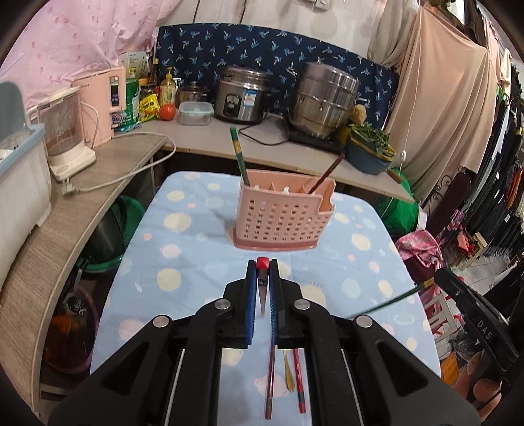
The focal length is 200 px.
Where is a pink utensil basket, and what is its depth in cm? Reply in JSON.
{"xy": [283, 218], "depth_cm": 36.0}
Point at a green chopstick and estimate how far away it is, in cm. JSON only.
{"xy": [239, 156], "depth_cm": 27.3}
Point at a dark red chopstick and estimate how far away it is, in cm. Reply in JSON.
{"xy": [270, 374], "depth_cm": 22.9}
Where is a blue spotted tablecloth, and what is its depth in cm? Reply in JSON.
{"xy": [183, 259], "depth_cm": 35.2}
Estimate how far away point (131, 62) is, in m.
0.635
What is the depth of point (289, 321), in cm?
7.0
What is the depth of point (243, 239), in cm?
39.1
